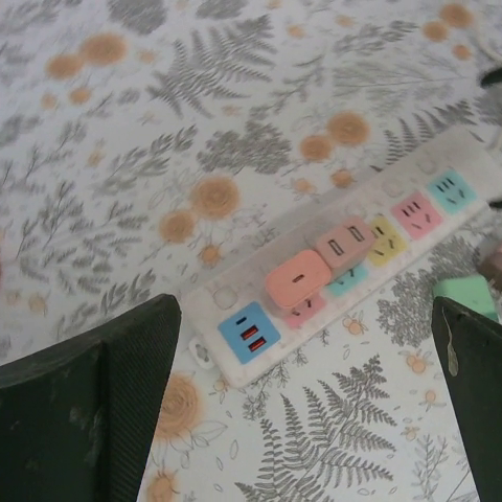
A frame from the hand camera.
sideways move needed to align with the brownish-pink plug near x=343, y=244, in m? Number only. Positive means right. 0.027
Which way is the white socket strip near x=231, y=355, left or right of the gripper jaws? left
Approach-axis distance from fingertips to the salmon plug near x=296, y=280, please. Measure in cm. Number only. 7.7
